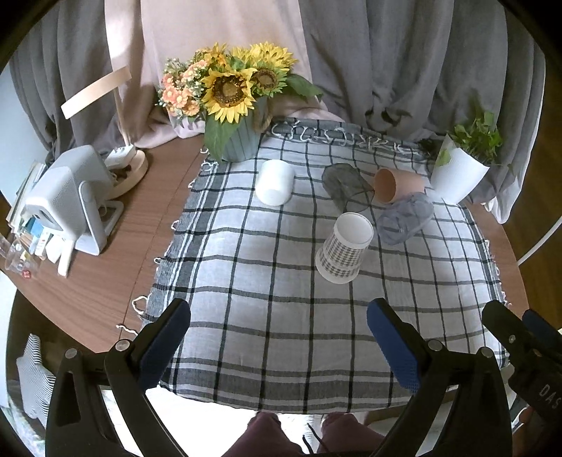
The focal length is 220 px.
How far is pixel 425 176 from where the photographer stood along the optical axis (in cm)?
48.4

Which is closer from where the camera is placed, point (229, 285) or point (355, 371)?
point (355, 371)

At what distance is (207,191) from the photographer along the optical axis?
1.364 feet

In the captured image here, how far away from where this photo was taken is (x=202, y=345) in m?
0.256

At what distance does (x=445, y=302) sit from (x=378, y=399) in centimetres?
20.8

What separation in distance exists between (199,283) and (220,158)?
8.66 inches

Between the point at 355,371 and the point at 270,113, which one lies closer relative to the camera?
the point at 355,371

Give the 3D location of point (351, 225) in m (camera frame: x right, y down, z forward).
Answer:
(0.093, -0.017, 0.262)

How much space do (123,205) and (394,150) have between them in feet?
2.378

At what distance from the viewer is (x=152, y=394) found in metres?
0.213

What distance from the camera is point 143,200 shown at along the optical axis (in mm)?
415

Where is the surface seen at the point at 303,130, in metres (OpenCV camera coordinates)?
(0.067, -0.290, 0.525)

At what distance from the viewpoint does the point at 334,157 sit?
497 millimetres

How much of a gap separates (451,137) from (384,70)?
0.726ft

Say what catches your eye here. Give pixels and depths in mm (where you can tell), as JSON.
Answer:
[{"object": "sunflower vase", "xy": [239, 141], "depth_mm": 422}, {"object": "white cup", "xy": [276, 181], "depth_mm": 356}, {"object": "checked cloth", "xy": [267, 316], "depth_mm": 284}, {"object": "houndstooth paper cup", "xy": [344, 251], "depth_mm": 261}, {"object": "grey appliance", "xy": [67, 207]}]

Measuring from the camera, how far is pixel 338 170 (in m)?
0.381

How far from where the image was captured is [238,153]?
0.454 meters
